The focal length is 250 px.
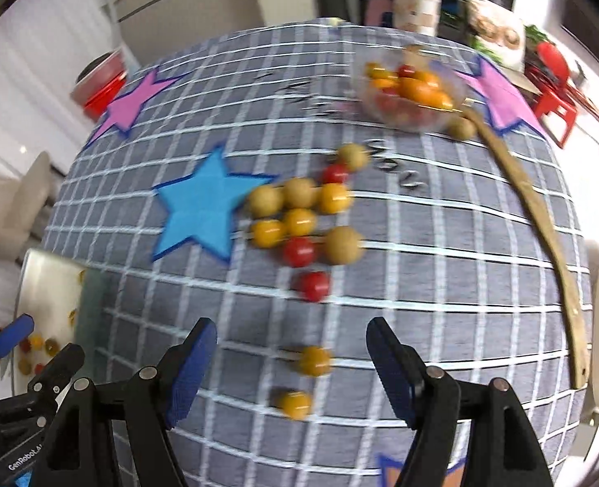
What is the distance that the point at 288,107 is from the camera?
251 mm

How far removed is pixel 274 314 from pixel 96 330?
192 mm

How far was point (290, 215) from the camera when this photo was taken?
18.4cm

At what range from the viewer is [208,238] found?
8.08 inches

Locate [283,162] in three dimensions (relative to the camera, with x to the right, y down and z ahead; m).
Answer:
(-0.015, -0.074, 0.223)

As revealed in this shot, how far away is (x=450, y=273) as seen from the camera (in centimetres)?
16.8

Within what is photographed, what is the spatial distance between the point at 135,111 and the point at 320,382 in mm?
465

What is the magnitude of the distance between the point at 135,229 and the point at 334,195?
7.92 inches

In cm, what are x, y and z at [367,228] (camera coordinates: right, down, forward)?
(5.3, -1.2, 19.0)

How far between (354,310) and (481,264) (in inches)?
4.49

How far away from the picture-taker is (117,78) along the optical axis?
3.149 ft

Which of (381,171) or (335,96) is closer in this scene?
(381,171)

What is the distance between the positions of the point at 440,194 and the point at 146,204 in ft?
0.94

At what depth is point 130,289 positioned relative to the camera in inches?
7.82

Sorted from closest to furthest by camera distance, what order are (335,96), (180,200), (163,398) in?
(163,398) → (180,200) → (335,96)

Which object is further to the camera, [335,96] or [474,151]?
[335,96]

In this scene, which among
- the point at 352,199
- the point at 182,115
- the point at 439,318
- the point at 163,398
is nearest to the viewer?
the point at 163,398

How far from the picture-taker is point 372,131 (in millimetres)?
225

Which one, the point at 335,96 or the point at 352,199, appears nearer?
the point at 352,199

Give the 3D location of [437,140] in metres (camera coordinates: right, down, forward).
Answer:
(0.140, -0.106, 0.214)

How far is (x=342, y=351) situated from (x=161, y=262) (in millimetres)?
170

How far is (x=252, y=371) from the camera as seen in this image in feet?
0.53

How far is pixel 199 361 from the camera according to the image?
0.275 feet
